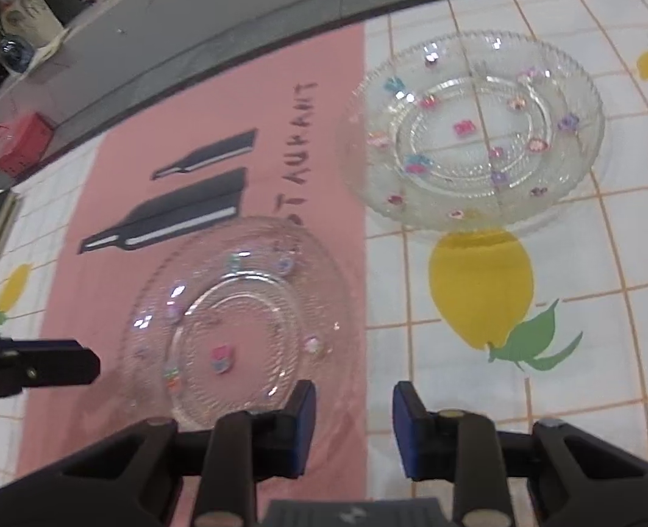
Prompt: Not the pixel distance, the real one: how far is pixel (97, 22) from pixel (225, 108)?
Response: 136 cm

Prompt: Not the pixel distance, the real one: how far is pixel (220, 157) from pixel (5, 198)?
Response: 36 cm

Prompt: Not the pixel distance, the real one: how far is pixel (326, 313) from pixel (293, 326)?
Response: 2 cm

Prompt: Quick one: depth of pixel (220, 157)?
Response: 32 cm

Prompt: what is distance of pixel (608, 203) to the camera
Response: 19 cm

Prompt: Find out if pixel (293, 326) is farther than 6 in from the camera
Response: Yes

